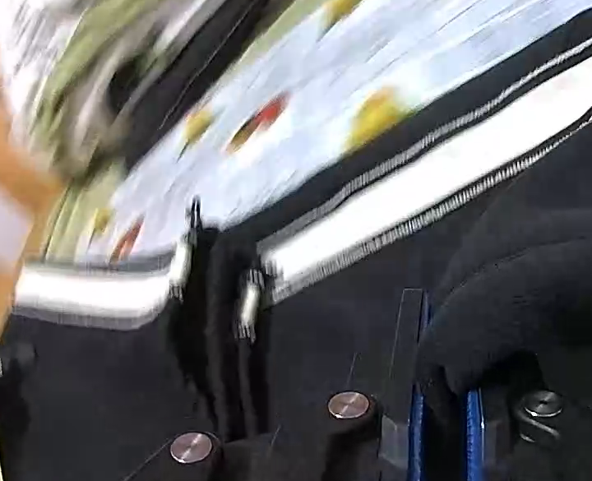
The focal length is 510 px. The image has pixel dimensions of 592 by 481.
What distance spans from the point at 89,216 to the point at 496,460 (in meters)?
0.869

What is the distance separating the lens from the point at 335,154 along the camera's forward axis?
14.90 inches

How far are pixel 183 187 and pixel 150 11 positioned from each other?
0.999 ft

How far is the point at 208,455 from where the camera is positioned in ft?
0.254

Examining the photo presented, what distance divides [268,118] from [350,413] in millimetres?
429

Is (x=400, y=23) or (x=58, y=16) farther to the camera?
(x=58, y=16)

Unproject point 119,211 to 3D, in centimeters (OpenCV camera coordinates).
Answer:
(-26.0, -3.4, 71.1)

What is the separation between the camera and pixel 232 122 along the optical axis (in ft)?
1.841

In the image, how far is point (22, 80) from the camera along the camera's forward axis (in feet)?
2.678

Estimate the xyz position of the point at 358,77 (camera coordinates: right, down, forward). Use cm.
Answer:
(4.9, -13.6, 40.9)

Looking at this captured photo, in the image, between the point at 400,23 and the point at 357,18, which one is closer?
the point at 400,23

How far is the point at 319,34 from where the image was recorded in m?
0.525

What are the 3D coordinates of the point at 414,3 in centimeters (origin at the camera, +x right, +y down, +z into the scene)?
(10.1, -21.6, 41.8)

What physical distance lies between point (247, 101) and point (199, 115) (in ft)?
0.417

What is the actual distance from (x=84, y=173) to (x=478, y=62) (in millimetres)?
971

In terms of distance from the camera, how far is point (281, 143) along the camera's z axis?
446mm

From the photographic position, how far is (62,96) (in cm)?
78.6

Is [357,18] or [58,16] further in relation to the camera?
[58,16]

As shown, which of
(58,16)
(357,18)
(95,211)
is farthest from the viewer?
(95,211)

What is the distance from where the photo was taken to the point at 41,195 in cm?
104.0

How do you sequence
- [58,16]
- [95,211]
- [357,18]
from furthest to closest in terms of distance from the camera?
[95,211] → [58,16] → [357,18]

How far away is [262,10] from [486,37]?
0.478 metres

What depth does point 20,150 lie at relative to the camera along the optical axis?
1.020 m
